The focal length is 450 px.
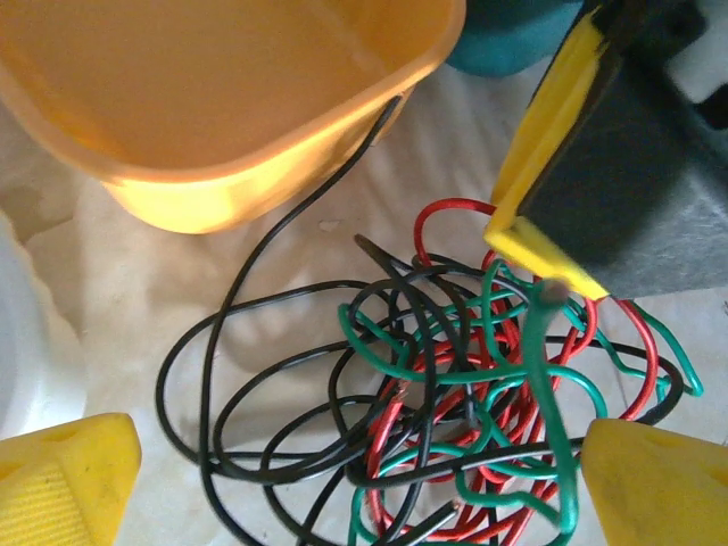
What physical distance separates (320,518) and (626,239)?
13.6 centimetres

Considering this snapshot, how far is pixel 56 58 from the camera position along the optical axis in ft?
0.646

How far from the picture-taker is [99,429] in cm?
8.3

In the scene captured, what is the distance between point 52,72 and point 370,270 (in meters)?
0.164

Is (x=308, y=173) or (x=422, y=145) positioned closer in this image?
(x=308, y=173)

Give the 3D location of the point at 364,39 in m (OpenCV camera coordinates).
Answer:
(0.004, -0.117, 0.219)

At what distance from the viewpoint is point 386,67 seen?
216 millimetres

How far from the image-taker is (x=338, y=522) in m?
0.162

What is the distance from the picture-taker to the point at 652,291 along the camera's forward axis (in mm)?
109

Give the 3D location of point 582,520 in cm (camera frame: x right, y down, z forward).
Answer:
(9.1, 9.8, 17.7)

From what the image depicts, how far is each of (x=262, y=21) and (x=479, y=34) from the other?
4.26 inches

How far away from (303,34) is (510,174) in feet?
0.475

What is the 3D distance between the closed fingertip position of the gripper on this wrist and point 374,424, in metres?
0.054

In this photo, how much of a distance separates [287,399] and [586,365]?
13.3 centimetres

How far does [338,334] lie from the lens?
0.185 meters

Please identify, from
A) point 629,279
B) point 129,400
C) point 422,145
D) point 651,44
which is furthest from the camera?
point 422,145

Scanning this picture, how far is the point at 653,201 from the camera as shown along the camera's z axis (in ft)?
0.302

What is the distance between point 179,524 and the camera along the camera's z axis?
153mm

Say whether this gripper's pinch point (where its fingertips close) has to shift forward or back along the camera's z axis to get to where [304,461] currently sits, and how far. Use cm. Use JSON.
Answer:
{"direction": "forward", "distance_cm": 4.5}

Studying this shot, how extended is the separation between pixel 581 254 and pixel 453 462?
0.076 meters

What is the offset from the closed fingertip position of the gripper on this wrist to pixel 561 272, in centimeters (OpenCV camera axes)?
(5.3, -3.5, 2.2)

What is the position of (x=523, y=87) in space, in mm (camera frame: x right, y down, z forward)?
(93, -106, 248)

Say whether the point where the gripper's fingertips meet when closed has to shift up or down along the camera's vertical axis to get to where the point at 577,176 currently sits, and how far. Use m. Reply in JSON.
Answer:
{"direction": "up", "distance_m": 0.056}

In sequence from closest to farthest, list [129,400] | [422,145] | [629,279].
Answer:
[629,279] → [129,400] → [422,145]

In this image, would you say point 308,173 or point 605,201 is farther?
point 308,173

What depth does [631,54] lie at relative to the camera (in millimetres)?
81

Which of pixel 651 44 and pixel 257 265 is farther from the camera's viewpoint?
pixel 257 265
